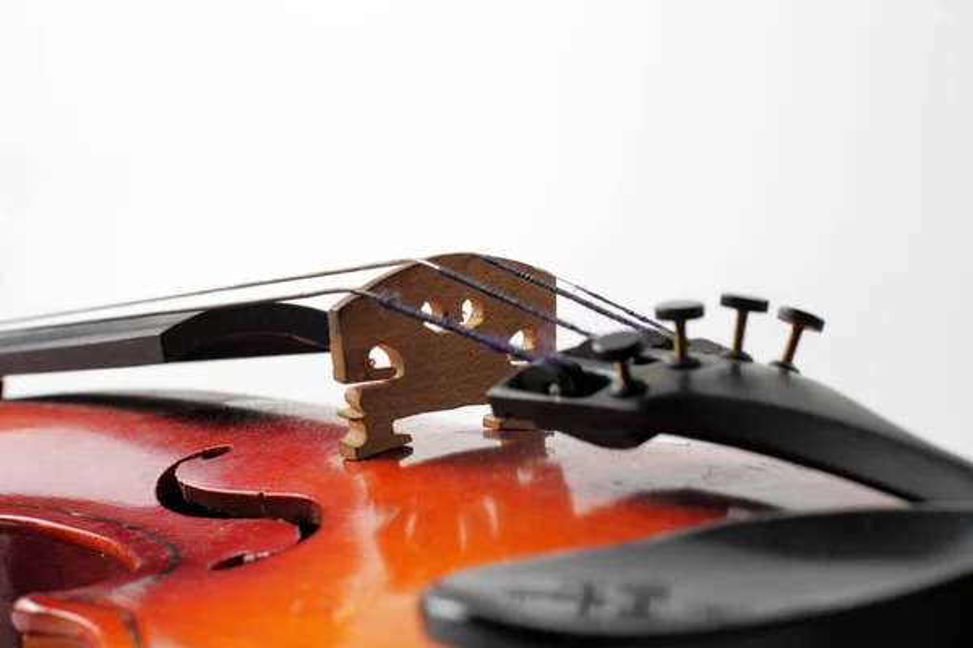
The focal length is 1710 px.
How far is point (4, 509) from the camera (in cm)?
30.9
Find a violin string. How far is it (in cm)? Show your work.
Position in the image: (568, 294)
Edge pixels: (477, 255), (667, 332)
Size in pixels = √((667 - 477)² + (332 - 255)²) = 205 px
Actual size ≈ 3.9 cm
Distance from the camera = focal length · actual size / size in pixels = 1710 · 3.9 / 205 = 32.5 cm
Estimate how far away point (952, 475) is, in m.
0.24
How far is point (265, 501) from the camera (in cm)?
29.0
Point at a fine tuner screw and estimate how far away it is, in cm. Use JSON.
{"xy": [680, 323], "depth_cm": 25.6}
